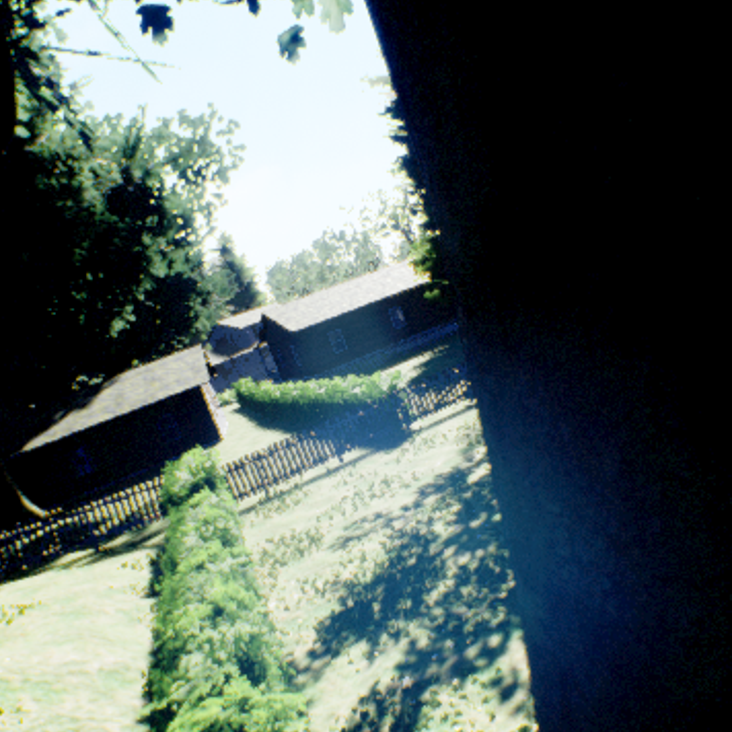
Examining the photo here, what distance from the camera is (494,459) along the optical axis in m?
1.60

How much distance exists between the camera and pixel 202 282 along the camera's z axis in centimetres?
5874

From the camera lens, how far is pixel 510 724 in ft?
20.4

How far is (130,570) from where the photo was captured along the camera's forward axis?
14955 millimetres

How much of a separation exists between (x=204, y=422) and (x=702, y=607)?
38199mm

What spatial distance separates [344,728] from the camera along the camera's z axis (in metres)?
7.03

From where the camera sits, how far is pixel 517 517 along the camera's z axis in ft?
5.11

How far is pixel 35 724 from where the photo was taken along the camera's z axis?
819 centimetres

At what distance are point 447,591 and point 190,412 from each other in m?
30.4

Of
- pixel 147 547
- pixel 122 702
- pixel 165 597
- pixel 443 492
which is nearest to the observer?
pixel 165 597

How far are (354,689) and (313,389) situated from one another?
69.4 feet

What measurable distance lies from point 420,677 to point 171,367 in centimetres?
3528

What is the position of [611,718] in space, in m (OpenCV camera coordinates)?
(0.50, 0.72, 1.32)

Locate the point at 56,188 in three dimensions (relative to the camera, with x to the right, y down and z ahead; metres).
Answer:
(-11.41, -6.49, 24.49)

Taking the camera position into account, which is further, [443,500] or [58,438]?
[58,438]

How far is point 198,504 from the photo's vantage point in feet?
44.5

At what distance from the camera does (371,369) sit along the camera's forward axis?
4807 centimetres

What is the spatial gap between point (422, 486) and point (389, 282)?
1435 inches

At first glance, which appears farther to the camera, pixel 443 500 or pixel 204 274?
pixel 204 274

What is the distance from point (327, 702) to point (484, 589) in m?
2.59

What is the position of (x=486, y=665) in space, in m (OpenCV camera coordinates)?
(1.37, 3.41, 7.32)

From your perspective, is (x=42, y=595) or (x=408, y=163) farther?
(x=408, y=163)

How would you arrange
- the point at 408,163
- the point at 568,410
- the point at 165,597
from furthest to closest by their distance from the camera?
1. the point at 408,163
2. the point at 165,597
3. the point at 568,410
